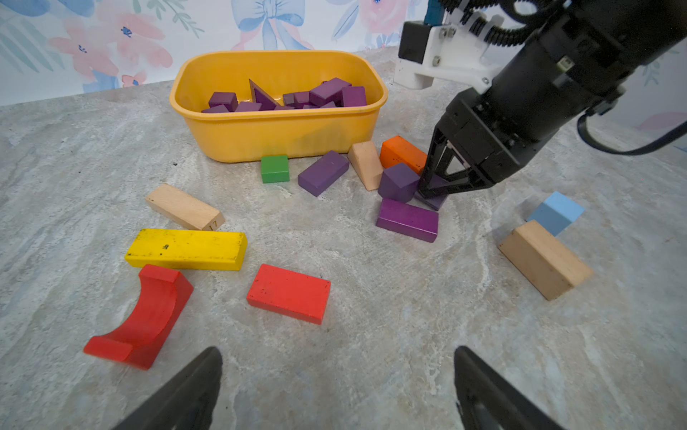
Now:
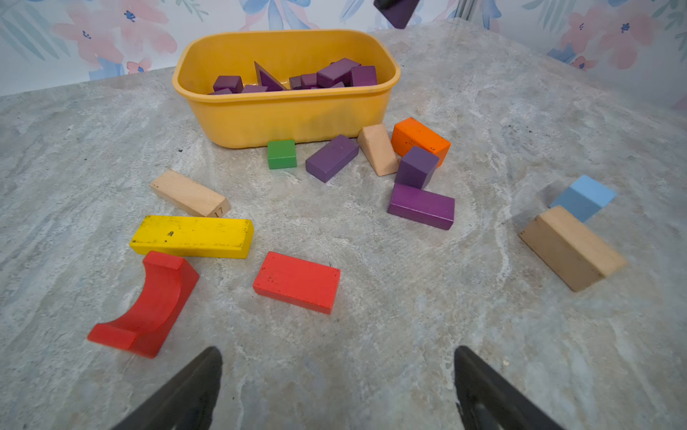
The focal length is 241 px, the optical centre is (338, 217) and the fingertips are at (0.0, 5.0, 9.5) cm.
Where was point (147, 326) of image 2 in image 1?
[142, 338]
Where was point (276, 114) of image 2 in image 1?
[269, 131]
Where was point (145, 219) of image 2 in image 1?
[140, 232]
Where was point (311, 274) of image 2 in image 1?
[303, 286]
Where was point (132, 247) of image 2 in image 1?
[127, 260]
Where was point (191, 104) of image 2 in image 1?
[186, 119]
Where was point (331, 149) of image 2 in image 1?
[322, 164]
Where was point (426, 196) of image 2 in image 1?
[412, 210]
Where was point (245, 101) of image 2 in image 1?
[240, 119]
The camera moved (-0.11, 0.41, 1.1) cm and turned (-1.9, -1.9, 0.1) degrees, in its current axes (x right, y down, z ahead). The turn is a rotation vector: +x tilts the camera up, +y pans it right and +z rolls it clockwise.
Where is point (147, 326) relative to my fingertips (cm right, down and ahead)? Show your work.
Same point in image 1: (142, 338)
Lens distortion: small
Without the rotation = (142, 338) rotated by (1.9, 1.9, -0.1) degrees = (158, 326)
Shift in x = 158 - 147 = 11 px
Pixels from centre = 158 - 338 = -180 px
Depth = (focal length * move right - pixels from centre * move ahead) / shift = (241 * (-0.11) - (-180) * 1.1) / 11 = (-26.51 - (-198)) / 11 = 171.49 / 11 = 15.6 cm
Right of the camera ≈ -12.4 cm
Down from the camera ≈ 6.6 cm
Offset = (right, down, depth) - fingertips = (-12.4, 6.6, 15.6) - (0.0, 5.0, 9.5) = (-12.4, 1.6, 6.1) cm
Between the fingers? no
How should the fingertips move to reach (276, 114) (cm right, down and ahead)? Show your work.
Same point in image 1: (269, 131)
Lens distortion: small
Without the rotation = (269, 131) rotated by (1.9, 1.9, -0.1) degrees = (277, 123)
Shift in y = 123 - 114 = 9 px, too small to triangulate
Estimated depth ≈ 25.1 cm
Right of the camera ≈ -6.5 cm
Down from the camera ≈ -10.1 cm
Offset = (right, down, depth) - fingertips = (-6.5, -10.1, 25.1) - (0.0, 5.0, 9.5) = (-6.5, -15.1, 15.6) cm
Between the fingers? no
